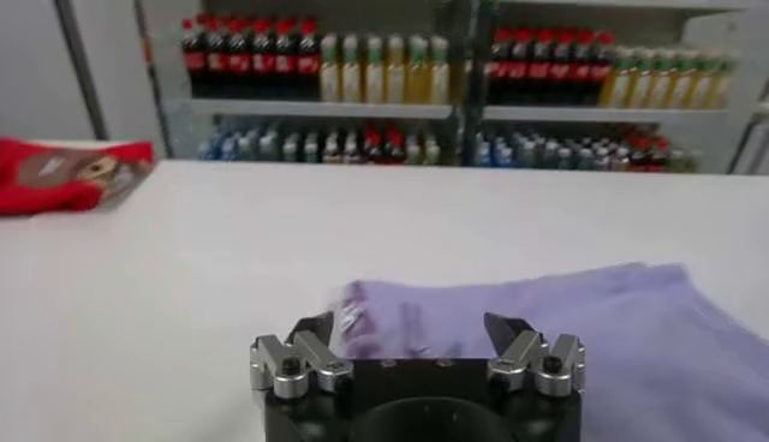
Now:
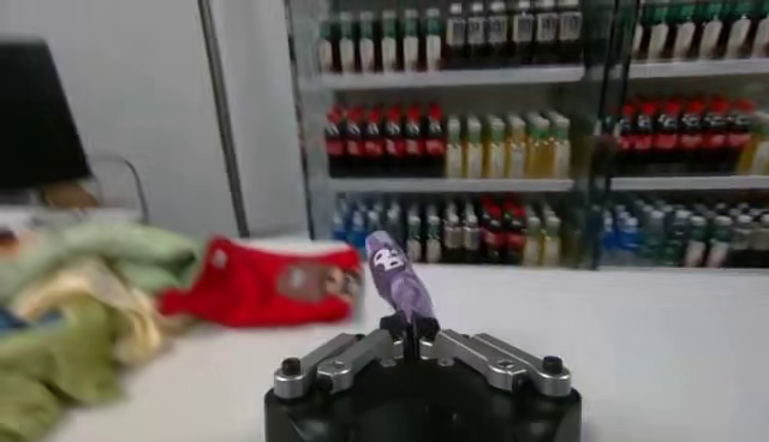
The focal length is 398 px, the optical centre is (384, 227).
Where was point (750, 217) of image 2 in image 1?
[607, 151]
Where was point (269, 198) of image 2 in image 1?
[140, 130]
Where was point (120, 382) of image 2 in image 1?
out of view
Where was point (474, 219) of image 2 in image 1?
[353, 147]
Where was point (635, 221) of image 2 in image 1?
[509, 151]
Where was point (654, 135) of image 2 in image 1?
[527, 63]
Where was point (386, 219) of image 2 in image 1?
[258, 146]
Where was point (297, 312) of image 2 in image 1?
[28, 200]
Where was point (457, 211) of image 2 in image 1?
[336, 140]
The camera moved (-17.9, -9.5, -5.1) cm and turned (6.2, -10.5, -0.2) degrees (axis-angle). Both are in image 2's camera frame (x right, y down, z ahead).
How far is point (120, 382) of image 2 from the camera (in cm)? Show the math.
Same point in image 1: out of view, so can't triangulate
Depth by eye: about 45.5 cm
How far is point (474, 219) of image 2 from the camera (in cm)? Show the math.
Same point in image 1: (353, 147)
Lens distortion: small
Without the rotation = (353, 147) rotated by (-6.2, 10.5, 0.2) degrees = (426, 191)
Parallax in x = 426 - 474 = -48 px
Pixels from centre = 426 - 384 = 42 px
Depth = (focal length * move right - pixels from centre * move ahead) / parallax = (398 * (-17.9) - 42 * (-5.1)) / (-48) = (-7124.2 - (-214.2)) / (-48) = -6910 / (-48) = 144.0 cm
